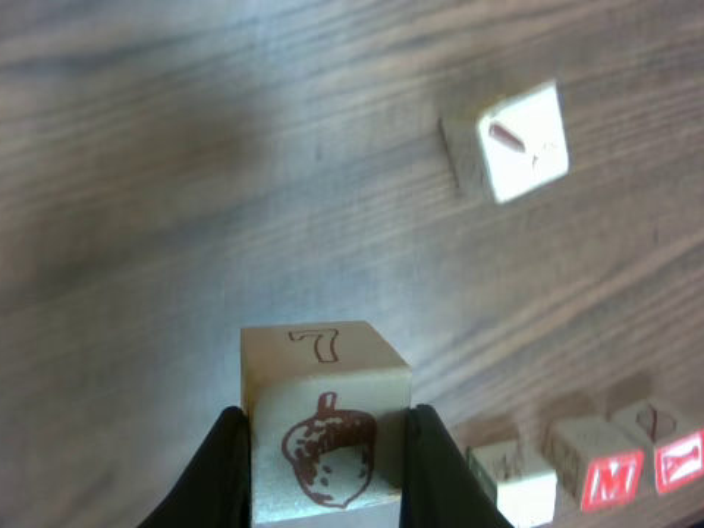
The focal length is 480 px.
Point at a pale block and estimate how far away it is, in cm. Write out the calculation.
Location: (597, 459)
Edge pixels: (566, 488), (622, 432)
Span in pixels = sqrt((622 - 566)^2 + (488 - 432)^2) = 79 px
True span ≈ 4.0 cm
Depth = focal length * true span / span in pixels = 480 * 4.0 / 79 = 24.3 cm
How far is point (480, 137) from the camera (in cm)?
15.8
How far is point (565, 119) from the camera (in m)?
0.194
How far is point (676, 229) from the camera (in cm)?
22.3
